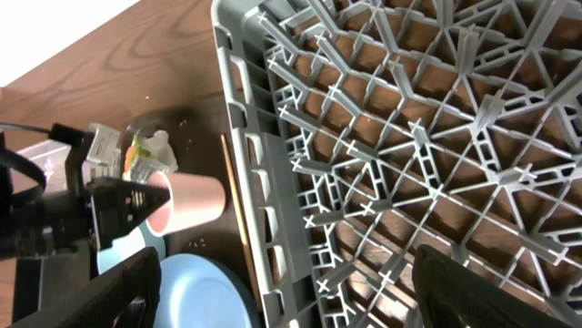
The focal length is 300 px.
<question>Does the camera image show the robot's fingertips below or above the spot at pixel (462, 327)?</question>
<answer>In the camera image, the robot's fingertips are above the spot at pixel (462, 327).</answer>
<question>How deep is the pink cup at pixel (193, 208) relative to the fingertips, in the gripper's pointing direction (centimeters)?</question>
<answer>23.6 cm from the fingertips.</answer>
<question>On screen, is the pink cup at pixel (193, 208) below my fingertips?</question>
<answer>No.</answer>
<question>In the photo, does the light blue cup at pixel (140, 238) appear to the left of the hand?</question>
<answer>Yes</answer>
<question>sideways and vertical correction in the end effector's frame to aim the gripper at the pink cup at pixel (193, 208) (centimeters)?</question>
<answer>The in-plane displacement from the gripper axis to the pink cup at pixel (193, 208) amounts to 11.9 cm left and 13.1 cm down.</answer>
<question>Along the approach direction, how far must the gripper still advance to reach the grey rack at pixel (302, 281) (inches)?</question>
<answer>6.3 in.</answer>
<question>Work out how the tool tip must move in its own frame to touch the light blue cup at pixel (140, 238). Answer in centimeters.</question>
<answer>You'd move 21.9 cm left, 21.0 cm down and 27.4 cm forward.</answer>
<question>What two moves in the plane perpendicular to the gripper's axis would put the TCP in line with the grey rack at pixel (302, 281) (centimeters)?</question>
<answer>To center the grey rack at pixel (302, 281) on the tool axis, the gripper moves 1.4 cm right and 17.4 cm down.</answer>
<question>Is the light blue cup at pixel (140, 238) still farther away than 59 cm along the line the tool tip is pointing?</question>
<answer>No</answer>
